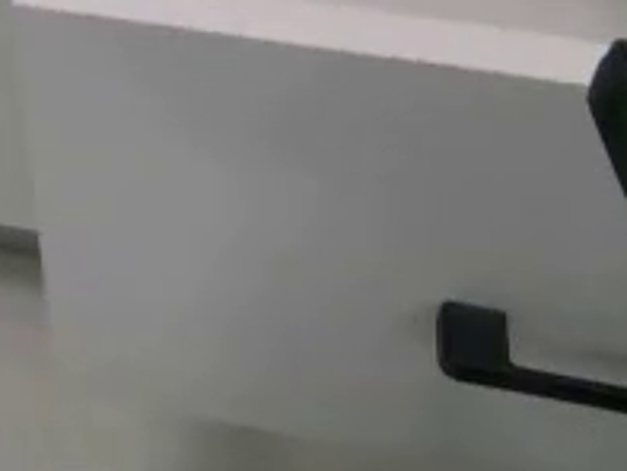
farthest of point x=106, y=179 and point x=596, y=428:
Point x=596, y=428
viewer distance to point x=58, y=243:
34.3 cm
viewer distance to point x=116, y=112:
29.3 cm
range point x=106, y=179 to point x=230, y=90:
5.7 cm
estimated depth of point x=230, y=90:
28.3 cm
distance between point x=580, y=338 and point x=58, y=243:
17.1 cm
